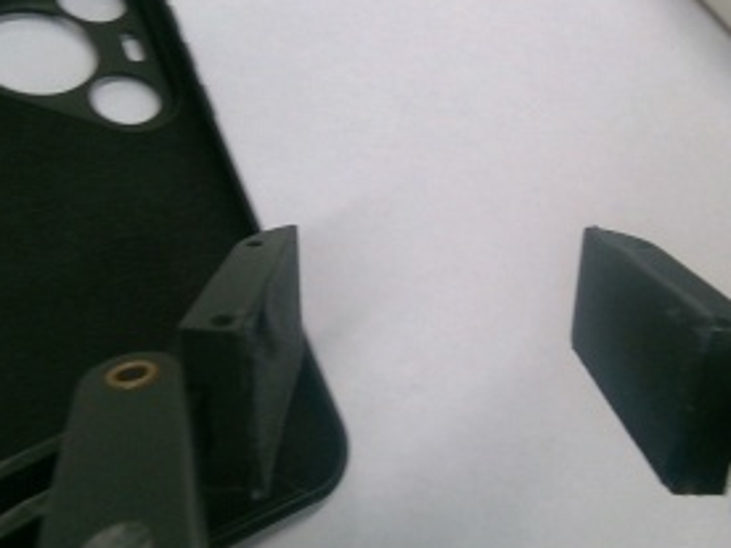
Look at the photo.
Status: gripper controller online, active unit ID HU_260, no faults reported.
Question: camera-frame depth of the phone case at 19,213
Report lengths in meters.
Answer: 0.137 meters or so.

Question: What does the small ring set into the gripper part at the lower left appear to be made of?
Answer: Brass-coloured metal

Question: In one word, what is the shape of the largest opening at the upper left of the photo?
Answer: Circular

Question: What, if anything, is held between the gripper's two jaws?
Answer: Nothing is held between them

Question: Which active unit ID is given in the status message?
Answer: The active unit ID is HU_260.

